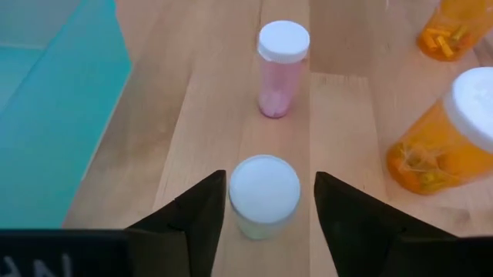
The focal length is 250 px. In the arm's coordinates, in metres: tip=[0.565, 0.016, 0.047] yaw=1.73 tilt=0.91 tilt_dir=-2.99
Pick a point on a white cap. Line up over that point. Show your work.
White cap: pixel (266, 195)
Going straight down, the gripper lands at: (272, 184)
Gap right in the image ≈ -0.005 m
Gap up in the image ≈ -0.011 m
Image right, in the arm's axes = (cos(yaw), sin(yaw)) = (cos(1.73), sin(1.73)) = (-0.159, 0.987)
Image up, in the arm's axes = (-sin(yaw), cos(yaw)) = (-0.987, -0.159)
Move = gap right × image right + gap up × image up = -0.005 × (-0.159, 0.987) + (-0.011) × (-0.987, -0.159) = (0.012, -0.003) m
New position = tip + move = (0.565, 0.016) + (0.012, -0.003) = (0.577, 0.013) m
Distance to move = √(0.012² + (-0.003)²) = 0.012 m
Lined up before moving (within 0.02 m)? 0.012 < 0.02, so yes
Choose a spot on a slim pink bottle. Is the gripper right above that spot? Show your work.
Slim pink bottle: pixel (281, 68)
Going straight down, the gripper lands at: (272, 184)
Gap right in the image ≈ 0.007 m
Gap up in the image ≈ 0.064 m
Image right, in the arm's axes = (cos(yaw), sin(yaw)) = (cos(1.73), sin(1.73)) = (-0.159, 0.987)
Image up, in the arm's axes = (-sin(yaw), cos(yaw)) = (-0.987, -0.159)
Move = gap right × image right + gap up × image up = 0.007 × (-0.159, 0.987) + 0.064 × (-0.987, -0.159) = (-0.064, -0.003) m
New position = tip + move = (0.565, 0.016) + (-0.064, -0.003) = (0.501, 0.013) m
Distance to move = √((-0.064)² + (-0.003)²) = 0.064 m
Lined up (within 0.02 m)? 0.064 ≥ 0.02, so no
